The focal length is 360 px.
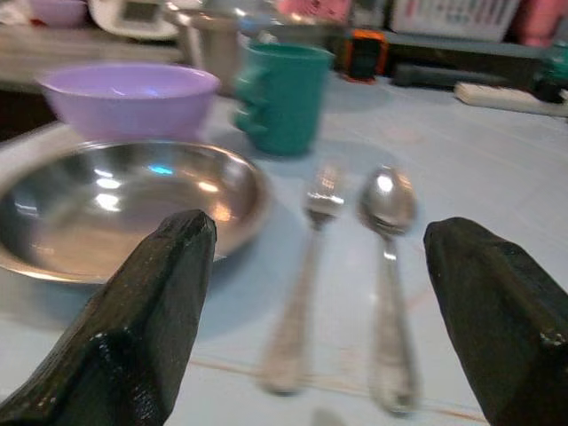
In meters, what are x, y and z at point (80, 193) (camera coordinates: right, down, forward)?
(-0.132, -0.009, 0.231)

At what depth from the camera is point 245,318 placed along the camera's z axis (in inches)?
6.83

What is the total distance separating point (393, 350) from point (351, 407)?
0.119ft

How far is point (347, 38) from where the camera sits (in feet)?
1.963

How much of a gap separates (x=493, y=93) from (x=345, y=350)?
1.916 ft

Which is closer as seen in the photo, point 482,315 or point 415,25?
point 482,315

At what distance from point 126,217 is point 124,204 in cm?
1.4

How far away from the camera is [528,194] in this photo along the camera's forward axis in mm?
320

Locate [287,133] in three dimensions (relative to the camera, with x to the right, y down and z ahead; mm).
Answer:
(2, -63, 305)

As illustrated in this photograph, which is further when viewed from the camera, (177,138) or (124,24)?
(124,24)

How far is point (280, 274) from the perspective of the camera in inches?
7.90

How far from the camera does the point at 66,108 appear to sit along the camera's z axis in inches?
9.75

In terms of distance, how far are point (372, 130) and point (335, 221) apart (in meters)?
0.219

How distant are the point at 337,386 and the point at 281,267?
7.4 centimetres

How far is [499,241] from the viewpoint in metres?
0.078

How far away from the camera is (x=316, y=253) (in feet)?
0.717

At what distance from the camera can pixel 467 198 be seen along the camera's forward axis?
0.302m

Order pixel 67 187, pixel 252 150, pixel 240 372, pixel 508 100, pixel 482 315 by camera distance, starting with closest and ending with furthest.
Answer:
pixel 482 315 < pixel 240 372 < pixel 67 187 < pixel 252 150 < pixel 508 100

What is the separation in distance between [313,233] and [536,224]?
7.15 inches

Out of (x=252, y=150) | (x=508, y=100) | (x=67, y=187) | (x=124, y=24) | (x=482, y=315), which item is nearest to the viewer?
(x=482, y=315)

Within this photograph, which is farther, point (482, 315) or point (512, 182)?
point (512, 182)

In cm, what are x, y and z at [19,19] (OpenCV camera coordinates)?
(-66.8, -47.6, 90.3)

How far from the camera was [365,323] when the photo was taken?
17.7 cm
